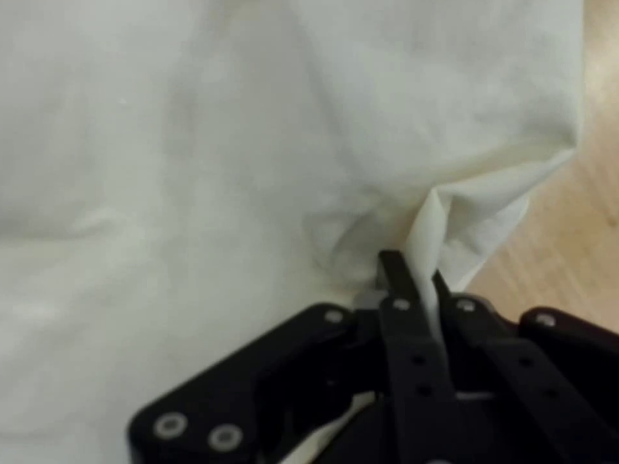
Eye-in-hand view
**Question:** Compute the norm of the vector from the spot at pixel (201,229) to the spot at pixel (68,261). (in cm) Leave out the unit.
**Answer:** 5.3

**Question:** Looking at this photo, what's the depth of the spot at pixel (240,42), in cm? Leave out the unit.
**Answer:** 18.9

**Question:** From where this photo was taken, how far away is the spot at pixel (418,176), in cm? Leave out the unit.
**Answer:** 18.4

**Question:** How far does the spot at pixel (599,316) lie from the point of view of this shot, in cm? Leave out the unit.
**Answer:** 21.1

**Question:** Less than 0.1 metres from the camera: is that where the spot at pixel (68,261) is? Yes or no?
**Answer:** no

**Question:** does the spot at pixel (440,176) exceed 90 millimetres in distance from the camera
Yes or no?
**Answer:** yes

